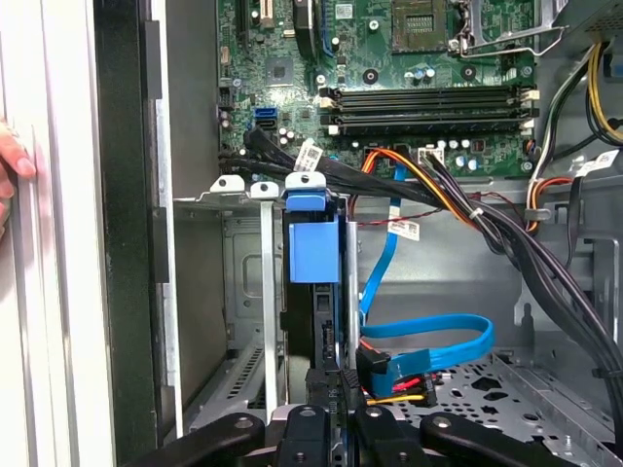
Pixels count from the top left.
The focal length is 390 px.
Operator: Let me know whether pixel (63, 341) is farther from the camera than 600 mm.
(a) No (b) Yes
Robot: a
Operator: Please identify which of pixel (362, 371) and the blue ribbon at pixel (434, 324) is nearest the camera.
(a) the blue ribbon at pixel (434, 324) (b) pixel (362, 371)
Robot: b
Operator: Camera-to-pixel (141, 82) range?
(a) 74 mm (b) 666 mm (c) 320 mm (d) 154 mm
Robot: d
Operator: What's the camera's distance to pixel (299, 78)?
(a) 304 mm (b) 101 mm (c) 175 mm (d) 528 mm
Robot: a
